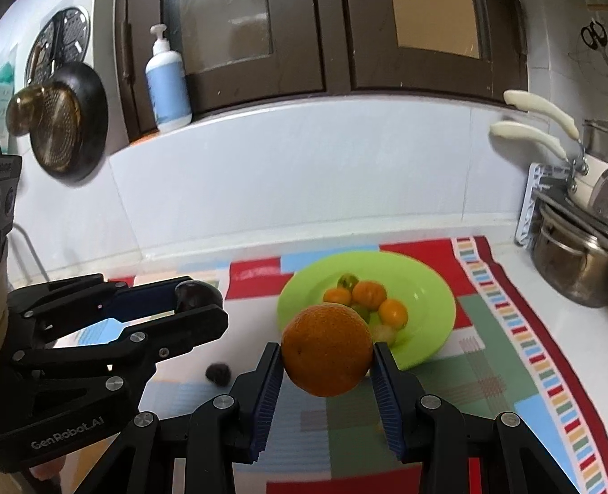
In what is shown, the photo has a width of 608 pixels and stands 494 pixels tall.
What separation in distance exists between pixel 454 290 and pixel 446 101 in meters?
0.295

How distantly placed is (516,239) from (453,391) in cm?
36.8

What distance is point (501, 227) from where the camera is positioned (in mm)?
409

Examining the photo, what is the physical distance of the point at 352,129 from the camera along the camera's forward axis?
0.362 metres

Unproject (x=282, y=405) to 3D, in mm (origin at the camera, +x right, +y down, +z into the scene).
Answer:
(-24, 152, 237)

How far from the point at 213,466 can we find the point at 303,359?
5.6 cm

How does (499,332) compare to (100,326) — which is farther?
(100,326)

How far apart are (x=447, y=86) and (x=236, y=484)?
1.982 feet

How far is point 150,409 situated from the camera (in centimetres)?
23.7

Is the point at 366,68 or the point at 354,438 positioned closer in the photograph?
the point at 354,438

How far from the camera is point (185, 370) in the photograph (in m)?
0.286

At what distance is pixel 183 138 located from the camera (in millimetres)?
366

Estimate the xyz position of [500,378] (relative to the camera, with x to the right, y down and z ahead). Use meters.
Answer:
(0.204, 0.133, 0.210)

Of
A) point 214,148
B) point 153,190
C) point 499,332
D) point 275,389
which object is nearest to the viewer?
point 275,389

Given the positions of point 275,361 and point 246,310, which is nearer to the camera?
point 275,361

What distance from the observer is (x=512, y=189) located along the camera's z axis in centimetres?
38.7

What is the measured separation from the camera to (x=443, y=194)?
1.332 feet

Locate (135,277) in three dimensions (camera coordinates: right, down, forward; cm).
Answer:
(-32.6, 5.0, 46.2)

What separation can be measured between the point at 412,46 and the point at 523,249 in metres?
0.418

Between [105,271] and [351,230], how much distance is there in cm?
49.5

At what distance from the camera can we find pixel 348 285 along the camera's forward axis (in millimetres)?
345

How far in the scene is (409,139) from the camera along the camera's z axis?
365 millimetres

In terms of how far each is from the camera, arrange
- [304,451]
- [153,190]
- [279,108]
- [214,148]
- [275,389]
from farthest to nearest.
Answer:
[153,190] → [214,148] → [279,108] → [304,451] → [275,389]
